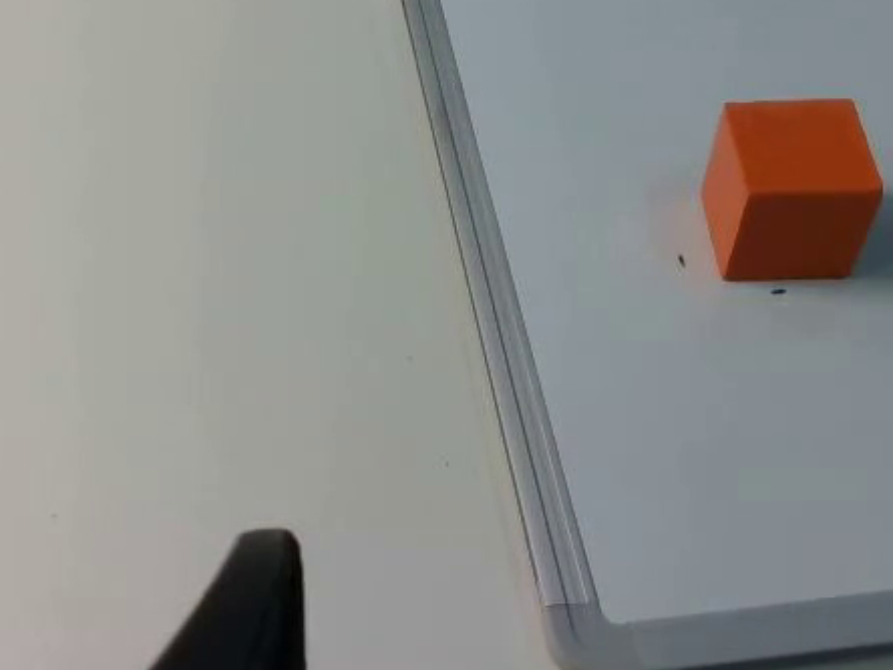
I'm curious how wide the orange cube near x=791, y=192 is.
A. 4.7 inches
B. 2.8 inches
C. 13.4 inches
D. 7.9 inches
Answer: B
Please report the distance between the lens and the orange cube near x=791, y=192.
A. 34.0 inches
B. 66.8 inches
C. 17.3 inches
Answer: C
